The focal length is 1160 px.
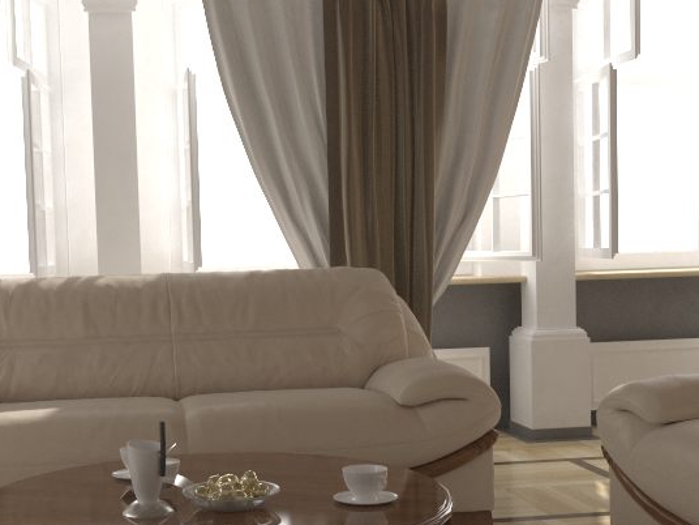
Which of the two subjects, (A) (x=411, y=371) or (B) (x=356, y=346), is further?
(B) (x=356, y=346)

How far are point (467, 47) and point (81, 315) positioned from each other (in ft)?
7.26

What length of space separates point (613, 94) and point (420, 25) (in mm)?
1060

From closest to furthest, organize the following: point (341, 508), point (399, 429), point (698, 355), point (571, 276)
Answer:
point (341, 508), point (399, 429), point (571, 276), point (698, 355)

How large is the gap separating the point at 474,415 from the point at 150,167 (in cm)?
252

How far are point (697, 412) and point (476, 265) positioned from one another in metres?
2.79

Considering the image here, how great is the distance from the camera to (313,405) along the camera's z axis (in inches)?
150

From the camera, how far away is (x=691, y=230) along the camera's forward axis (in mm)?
6506

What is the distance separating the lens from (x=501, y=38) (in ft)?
17.6

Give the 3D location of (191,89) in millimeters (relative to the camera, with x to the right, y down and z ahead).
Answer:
(-709, -771, 5172)

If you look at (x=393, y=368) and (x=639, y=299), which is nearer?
(x=393, y=368)

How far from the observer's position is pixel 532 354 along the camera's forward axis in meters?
5.70

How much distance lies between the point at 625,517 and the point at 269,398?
1.18m

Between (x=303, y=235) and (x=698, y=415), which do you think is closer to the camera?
(x=698, y=415)

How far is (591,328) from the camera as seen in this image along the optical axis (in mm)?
6203

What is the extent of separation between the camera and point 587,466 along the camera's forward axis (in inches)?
199

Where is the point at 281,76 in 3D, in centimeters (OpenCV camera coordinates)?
(-30, -82, 514)

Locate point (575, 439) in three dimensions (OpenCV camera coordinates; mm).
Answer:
(1097, 864, 5719)

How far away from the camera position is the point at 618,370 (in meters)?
6.12

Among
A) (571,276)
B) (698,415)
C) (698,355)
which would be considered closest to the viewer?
(698,415)

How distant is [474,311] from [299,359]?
200 cm

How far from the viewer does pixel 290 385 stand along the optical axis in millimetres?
4267

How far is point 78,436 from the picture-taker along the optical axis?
3.58 m
